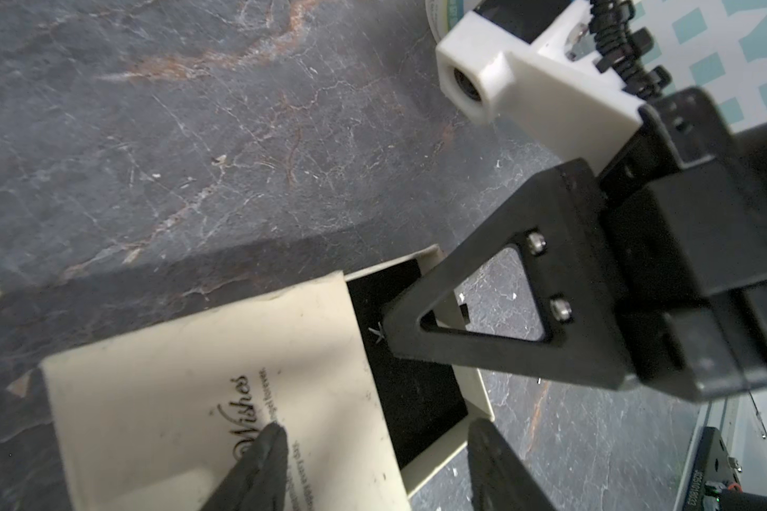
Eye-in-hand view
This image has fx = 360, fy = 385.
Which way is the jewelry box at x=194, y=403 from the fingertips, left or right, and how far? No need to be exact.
Left by 46 millimeters
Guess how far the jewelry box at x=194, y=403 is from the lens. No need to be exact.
90 millimeters
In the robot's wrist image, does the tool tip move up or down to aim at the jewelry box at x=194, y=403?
Up
